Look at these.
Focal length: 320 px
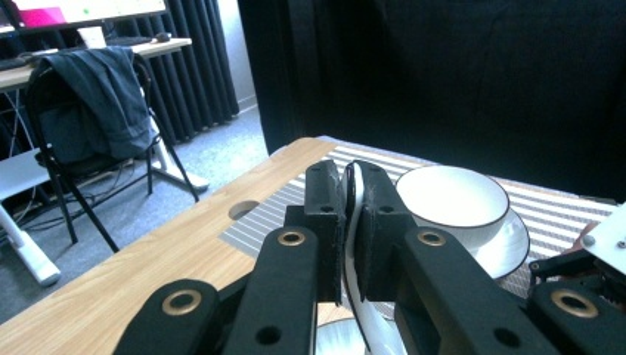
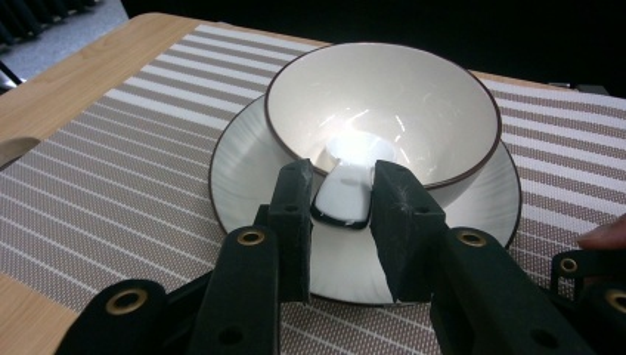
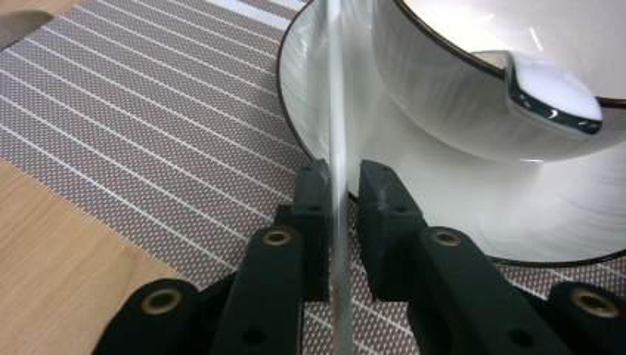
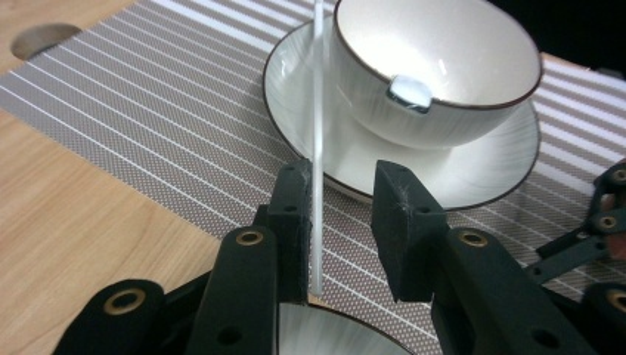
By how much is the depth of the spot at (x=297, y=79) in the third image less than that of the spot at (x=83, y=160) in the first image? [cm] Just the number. 98.7
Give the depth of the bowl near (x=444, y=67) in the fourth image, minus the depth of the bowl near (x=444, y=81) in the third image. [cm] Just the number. 11.6
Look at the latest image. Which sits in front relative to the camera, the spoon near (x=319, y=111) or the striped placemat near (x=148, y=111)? spoon
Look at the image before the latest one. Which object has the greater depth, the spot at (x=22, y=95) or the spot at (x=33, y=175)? spot at (x=22, y=95)
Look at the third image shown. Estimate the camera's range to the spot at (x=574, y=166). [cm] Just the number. 14.7
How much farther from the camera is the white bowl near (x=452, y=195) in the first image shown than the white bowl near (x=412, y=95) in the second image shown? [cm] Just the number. 18.6
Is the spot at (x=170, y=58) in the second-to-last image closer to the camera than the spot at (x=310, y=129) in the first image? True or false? true
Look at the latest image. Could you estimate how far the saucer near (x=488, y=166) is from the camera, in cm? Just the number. 20.3
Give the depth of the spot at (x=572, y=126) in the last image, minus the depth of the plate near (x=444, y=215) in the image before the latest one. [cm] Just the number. 11.8
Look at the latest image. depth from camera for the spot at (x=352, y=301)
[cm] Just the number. 16.2
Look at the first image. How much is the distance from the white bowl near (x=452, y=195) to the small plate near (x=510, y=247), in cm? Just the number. 8.0
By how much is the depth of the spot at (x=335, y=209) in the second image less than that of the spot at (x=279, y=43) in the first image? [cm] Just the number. 128.1
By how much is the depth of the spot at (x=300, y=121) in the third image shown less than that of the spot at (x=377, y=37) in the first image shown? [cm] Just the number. 116.9
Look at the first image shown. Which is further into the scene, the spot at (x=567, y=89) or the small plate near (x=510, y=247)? spot at (x=567, y=89)
